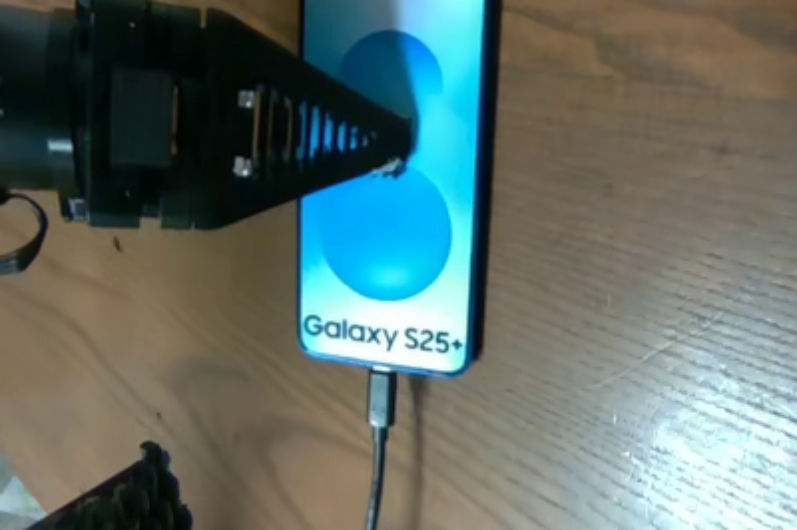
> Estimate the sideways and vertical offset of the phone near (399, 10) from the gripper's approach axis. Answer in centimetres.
To line the gripper up with the phone near (399, 10) in its own frame, it should move 3.2 cm to the left and 5.5 cm up.
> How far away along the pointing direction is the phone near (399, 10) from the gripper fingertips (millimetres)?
Measured along the approach axis, the fingertips are short of the phone near (399, 10) by 194 mm.
